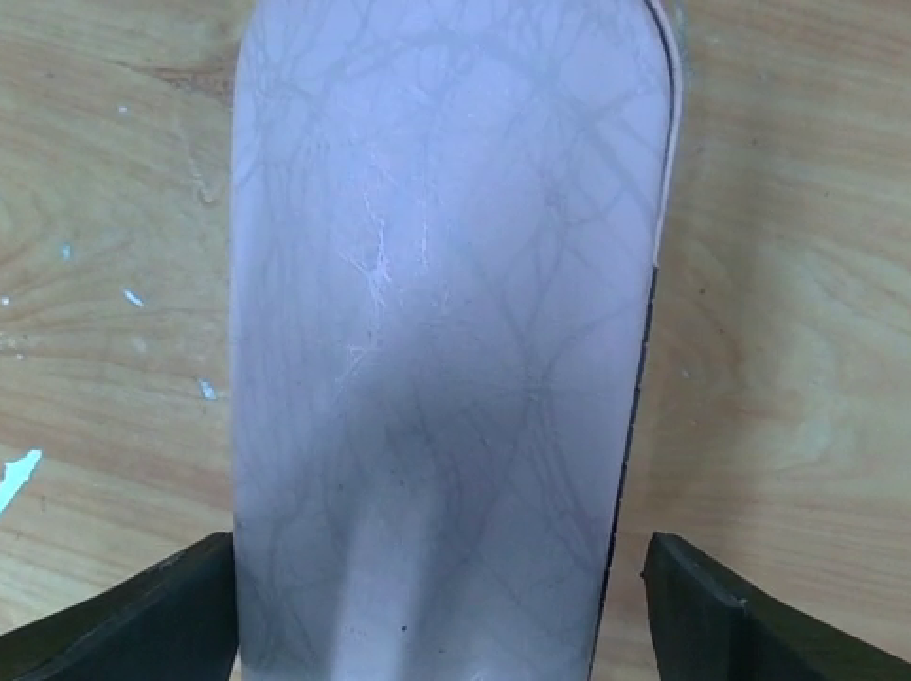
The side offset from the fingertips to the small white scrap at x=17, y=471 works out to 3.4in to the left.
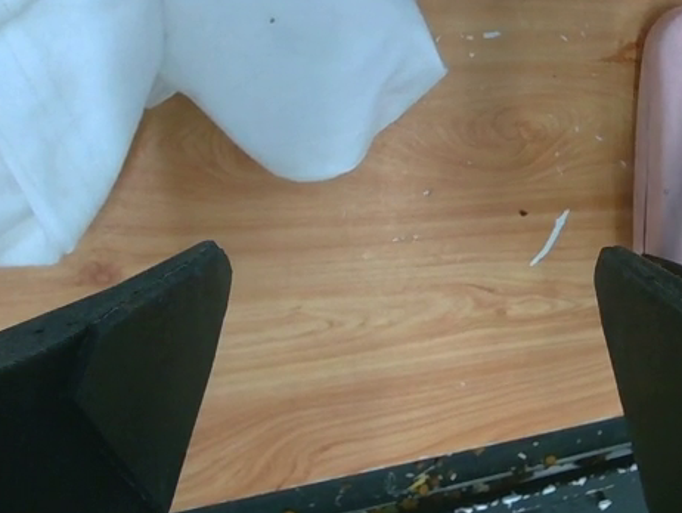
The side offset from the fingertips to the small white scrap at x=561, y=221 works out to 2.9in to the right.
